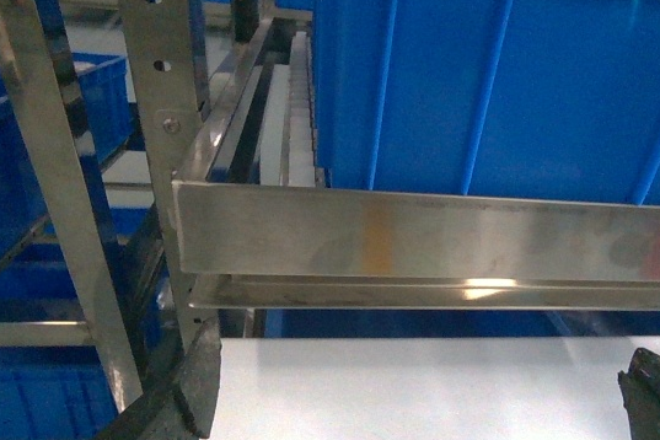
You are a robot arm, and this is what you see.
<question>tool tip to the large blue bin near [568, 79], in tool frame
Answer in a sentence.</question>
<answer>Shift 117 millimeters right, 11 millimeters up and 254 millimeters forward.</answer>
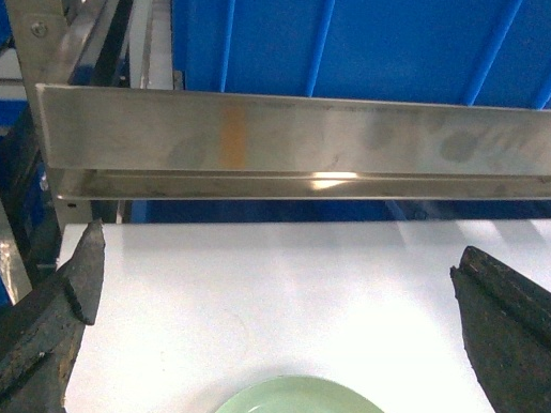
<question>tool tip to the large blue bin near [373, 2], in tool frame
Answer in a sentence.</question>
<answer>Shift 85 millimeters right, 21 millimeters up and 235 millimeters forward.</answer>
